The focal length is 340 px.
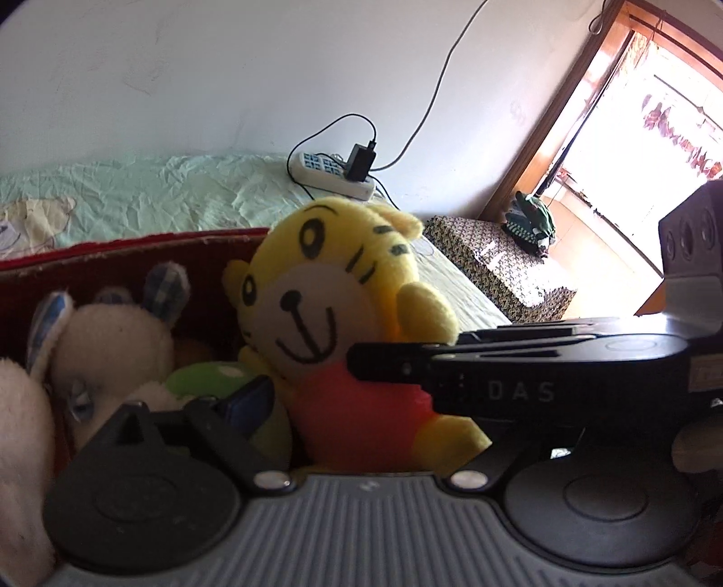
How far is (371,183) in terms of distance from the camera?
65.0 cm

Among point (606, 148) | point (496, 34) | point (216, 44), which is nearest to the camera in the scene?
point (216, 44)

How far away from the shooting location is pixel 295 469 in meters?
0.166

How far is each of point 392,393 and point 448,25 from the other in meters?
0.869

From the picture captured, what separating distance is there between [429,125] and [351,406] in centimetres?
91.8

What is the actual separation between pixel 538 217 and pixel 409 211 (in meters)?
0.643

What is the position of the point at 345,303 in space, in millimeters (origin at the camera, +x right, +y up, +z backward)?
(-13, -2, -159)

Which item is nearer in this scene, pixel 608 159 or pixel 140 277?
pixel 140 277

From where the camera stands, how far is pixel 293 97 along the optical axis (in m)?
0.567

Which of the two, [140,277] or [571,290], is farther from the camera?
[571,290]

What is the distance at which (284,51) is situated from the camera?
0.473 metres

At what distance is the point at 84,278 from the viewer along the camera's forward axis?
0.133 m

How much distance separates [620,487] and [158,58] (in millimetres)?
639

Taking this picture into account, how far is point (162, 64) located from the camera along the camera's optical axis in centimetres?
35.3

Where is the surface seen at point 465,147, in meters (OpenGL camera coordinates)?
(0.321, 0.524, -1.050)

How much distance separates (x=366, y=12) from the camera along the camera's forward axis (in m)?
0.486

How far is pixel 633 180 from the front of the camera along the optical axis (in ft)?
5.604

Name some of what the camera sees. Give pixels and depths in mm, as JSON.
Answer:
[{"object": "green toy", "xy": [212, 379], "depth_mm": 142}]
